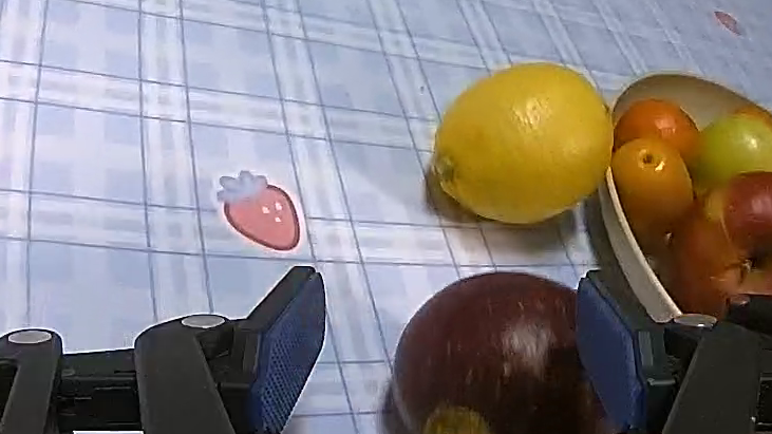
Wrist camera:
- Suppose a fan blew on the lemon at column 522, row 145 from the side that faces away from the centre of the picture. Which way would it get pushed, left or right?
- Left.
- To widen the gap between the apple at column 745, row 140 and the lemon by nudging only the lemon, which side of the lemon do you touch, left or right, in the camera's view?
- Right.
- To shove the apple toward the middle of the image, which side of it do you press on, left or right?
- Right.
